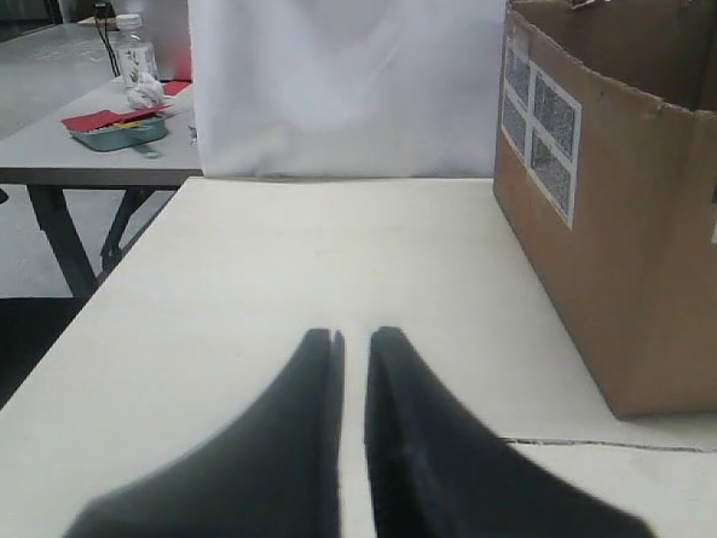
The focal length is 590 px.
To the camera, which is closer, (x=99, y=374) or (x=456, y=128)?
(x=99, y=374)

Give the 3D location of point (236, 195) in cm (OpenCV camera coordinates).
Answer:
(-14.2, -8.6, 68.9)

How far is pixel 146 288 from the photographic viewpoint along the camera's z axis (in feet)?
1.732

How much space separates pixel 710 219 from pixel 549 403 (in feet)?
0.496

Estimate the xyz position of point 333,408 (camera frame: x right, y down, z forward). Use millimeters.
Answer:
(-4, 20, 87)

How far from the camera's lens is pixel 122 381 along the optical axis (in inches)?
16.77

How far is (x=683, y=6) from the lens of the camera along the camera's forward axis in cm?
55.3

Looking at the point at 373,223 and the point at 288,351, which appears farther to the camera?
the point at 373,223

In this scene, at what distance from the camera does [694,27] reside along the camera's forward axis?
0.562 metres

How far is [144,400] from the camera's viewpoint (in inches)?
16.07

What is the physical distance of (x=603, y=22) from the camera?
559mm

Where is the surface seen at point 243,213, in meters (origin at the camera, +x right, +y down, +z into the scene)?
(-0.125, -0.061, 0.645)

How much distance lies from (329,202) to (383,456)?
0.595 metres

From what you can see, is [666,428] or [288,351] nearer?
[666,428]

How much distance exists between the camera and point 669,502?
0.324 m

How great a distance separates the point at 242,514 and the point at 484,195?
2.062 feet

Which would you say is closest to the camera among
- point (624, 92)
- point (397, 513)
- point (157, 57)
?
point (397, 513)

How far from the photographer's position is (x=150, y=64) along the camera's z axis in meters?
1.138

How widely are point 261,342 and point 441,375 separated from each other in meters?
0.138

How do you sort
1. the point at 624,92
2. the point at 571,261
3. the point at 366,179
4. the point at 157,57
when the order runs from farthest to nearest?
the point at 157,57, the point at 366,179, the point at 571,261, the point at 624,92

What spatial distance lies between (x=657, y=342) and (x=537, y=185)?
0.176m

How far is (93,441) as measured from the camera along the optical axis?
37.9 cm

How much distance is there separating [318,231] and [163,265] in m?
0.152
